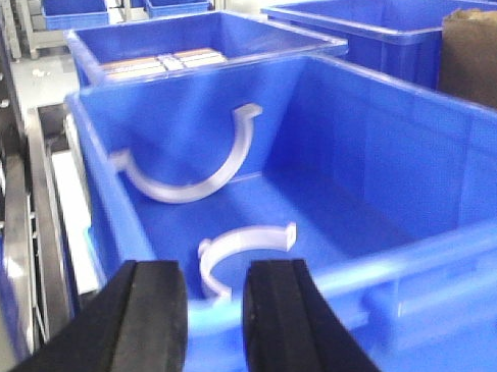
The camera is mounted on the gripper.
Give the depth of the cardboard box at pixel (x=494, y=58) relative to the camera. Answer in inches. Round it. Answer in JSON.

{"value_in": 26}

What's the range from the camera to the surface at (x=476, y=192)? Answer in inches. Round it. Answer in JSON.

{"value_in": 17}

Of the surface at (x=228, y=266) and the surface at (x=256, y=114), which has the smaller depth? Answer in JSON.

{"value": "surface at (x=228, y=266)"}

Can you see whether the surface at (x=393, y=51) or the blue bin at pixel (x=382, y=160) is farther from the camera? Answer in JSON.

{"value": "surface at (x=393, y=51)"}

